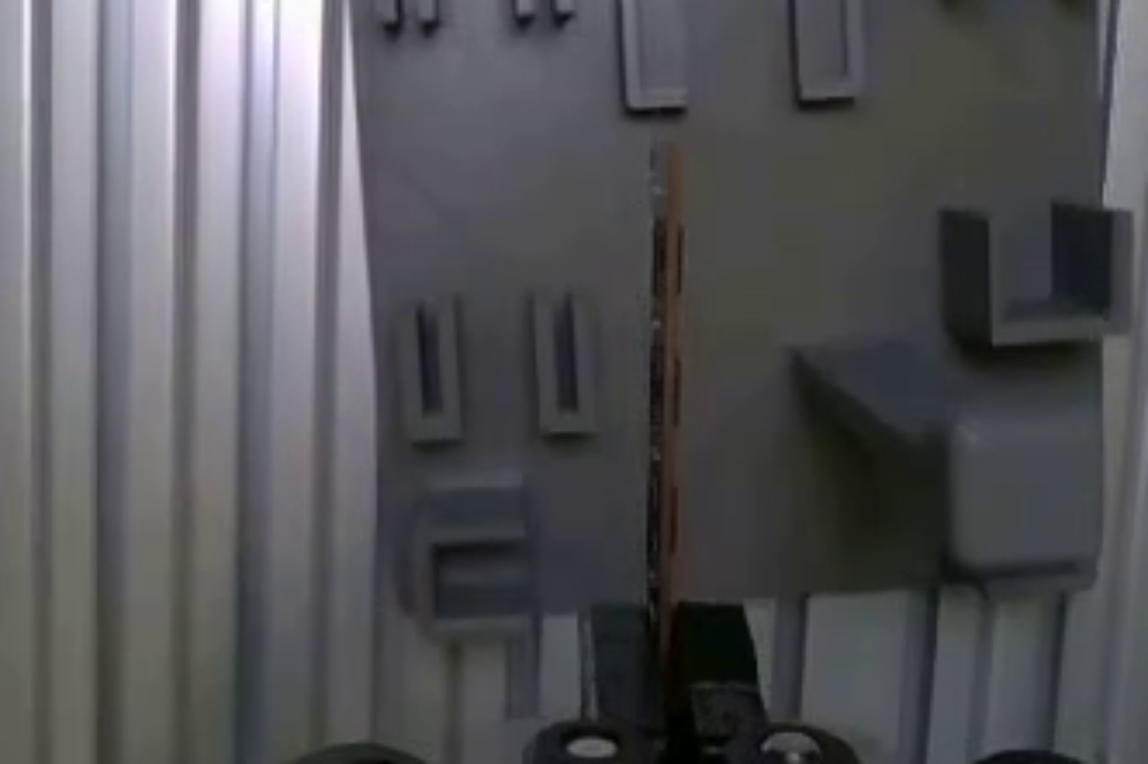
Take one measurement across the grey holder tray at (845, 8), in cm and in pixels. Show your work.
True size ≈ 19.8 cm
Opposite edges: (369, 242), (1098, 206)
Apparent size = √((1098 − 369)² + (242 − 206)²) = 730 px
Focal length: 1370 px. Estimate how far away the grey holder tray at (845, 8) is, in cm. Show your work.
Distance = focal length × true size / apparent size = 1370 × 19.8 / 730 = 37.2 cm
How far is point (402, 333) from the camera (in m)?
0.375
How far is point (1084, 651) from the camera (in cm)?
40.6
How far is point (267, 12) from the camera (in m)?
0.374
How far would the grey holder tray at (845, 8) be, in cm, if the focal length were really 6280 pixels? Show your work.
Distance = focal length × true size / apparent size = 6280 × 19.8 / 730 = 170.3 cm
